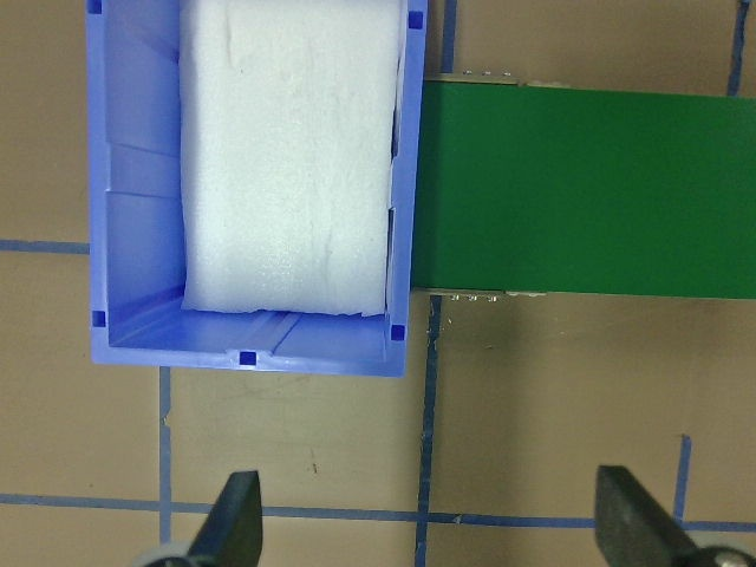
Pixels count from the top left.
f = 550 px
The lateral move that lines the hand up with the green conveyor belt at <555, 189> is 4.5 in to the right.
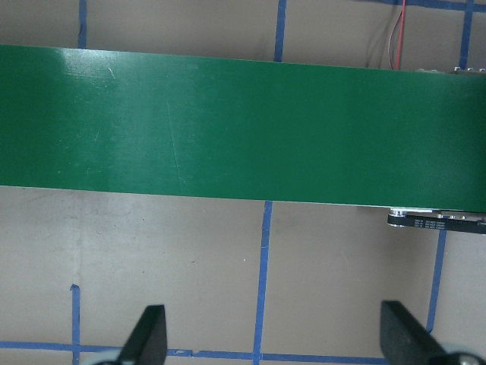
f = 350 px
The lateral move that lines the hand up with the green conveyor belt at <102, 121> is 6.4 in to the left.
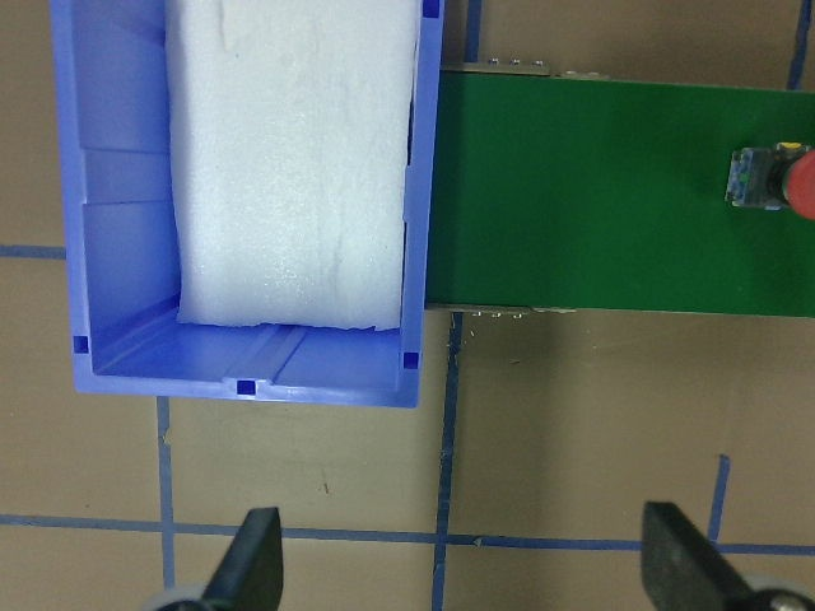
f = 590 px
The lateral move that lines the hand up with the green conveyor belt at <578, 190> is 3.8 in to the right.
